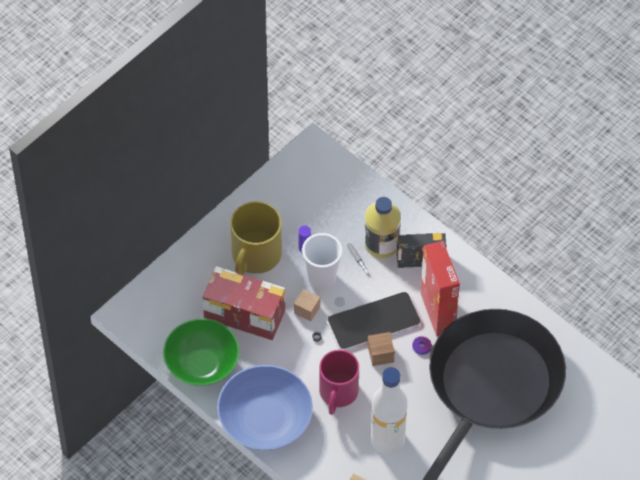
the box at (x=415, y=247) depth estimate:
4.77 m
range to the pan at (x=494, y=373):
4.71 m
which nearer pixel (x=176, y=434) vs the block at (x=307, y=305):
the block at (x=307, y=305)
